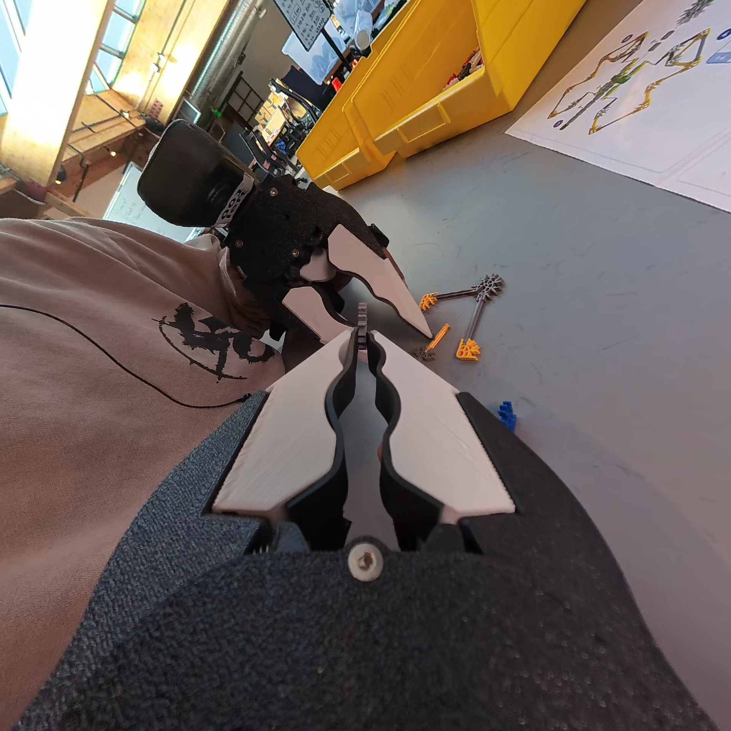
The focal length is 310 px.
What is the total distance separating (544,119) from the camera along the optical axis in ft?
0.861

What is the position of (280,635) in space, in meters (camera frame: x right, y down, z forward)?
(-0.012, 0.038, 0.044)

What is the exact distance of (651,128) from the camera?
0.183 metres

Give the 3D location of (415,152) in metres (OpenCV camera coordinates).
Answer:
(0.070, -0.297, 0.427)

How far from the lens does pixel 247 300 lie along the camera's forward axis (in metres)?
0.380

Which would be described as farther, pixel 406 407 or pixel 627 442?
pixel 627 442

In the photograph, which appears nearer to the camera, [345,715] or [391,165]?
[345,715]

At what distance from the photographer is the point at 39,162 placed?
408.4 cm

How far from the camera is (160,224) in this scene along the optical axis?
9.225 feet

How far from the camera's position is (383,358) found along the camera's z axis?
0.115m

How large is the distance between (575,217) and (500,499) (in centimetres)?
20.1

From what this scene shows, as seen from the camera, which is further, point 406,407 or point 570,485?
point 570,485

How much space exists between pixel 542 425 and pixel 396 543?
98mm

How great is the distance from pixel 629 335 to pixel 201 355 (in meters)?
0.340

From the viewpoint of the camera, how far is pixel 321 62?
236.2 centimetres

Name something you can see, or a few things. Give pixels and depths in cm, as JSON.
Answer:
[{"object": "hanging sign board", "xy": [302, 21], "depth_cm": 170.3}]

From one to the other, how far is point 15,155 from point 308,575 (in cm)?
663.9

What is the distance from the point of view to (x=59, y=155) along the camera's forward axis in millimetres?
4068
